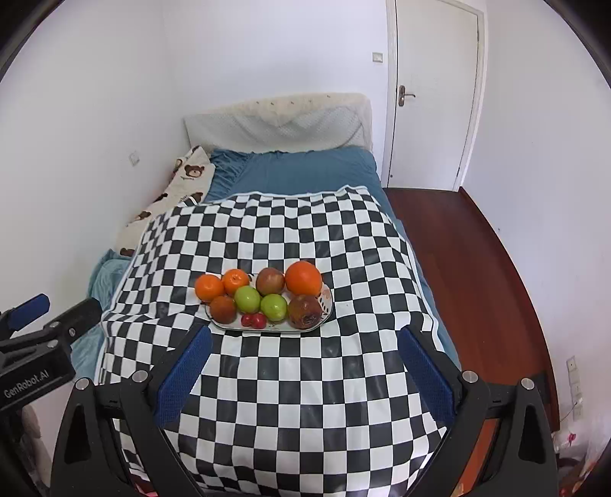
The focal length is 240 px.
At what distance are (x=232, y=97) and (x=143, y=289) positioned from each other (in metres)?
1.728

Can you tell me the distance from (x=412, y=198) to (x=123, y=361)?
92.89 inches

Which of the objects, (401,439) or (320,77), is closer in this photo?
(401,439)

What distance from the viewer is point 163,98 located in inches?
49.88

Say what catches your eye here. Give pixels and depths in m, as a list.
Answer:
- brown-orange fruit (222, 309): 0.445 m
- reddish apple (270, 281): 0.488 m
- black-and-white checkered cloth (290, 382): 0.381 m

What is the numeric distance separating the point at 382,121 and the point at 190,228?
1795 millimetres

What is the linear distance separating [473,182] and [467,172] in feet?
0.457

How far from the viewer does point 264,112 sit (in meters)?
1.583

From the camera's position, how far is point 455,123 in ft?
5.069

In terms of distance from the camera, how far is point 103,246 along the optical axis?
3.128ft

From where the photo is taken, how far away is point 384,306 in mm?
466

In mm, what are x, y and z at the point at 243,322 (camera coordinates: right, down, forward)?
(-122, 126, 457)

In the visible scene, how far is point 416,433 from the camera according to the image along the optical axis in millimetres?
305

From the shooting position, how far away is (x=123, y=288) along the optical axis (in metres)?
0.555

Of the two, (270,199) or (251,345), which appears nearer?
(251,345)

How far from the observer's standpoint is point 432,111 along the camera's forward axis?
1.509 metres

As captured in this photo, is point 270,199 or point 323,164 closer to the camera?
point 270,199

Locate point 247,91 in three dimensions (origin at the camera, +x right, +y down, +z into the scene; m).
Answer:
(-0.453, -1.347, 1.497)
